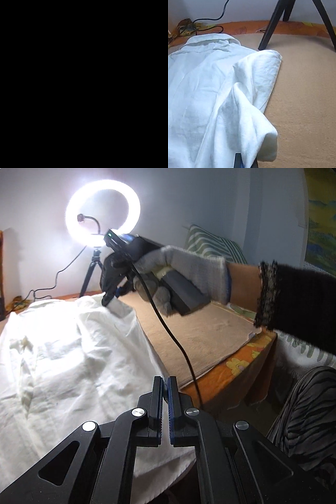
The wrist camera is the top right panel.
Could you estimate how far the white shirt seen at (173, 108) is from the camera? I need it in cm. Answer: 22.8cm
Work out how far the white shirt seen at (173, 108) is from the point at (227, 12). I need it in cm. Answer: 30.9cm
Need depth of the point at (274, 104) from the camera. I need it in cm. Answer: 21.3cm
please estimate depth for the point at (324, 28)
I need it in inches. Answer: 13.6in
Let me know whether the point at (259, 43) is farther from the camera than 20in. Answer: no
